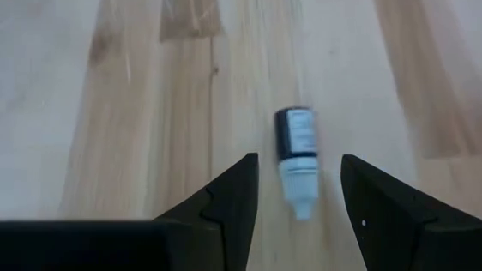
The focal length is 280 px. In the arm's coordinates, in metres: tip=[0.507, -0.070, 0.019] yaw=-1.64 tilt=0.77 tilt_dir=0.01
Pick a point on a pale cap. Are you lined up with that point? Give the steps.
Pale cap: pixel (299, 180)
Where the gripper would land, going straight down: (301, 172)
Offset right in the image ≈ -0.001 m
Offset up in the image ≈ -0.003 m
Image right, in the arm's axes = (cos(yaw), sin(yaw)) = (cos(-1.64), sin(-1.64)) = (-0.069, -0.998)
Image up, in the arm's axes = (-sin(yaw), cos(yaw)) = (0.998, -0.069)
Move = offset right × image right + offset up × image up = -0.001 × (-0.069, -0.998) + (-0.003) × (0.998, -0.069) = (-0.003, 0.001) m
Goal = tip + move = (0.507, -0.070) + (-0.003, 0.001) = (0.504, -0.069) m
Length of the move = √((-0.003)² + 0.001²) = 0.003 m
Lined up (within 0.02 m)? 0.003 < 0.02, so yes
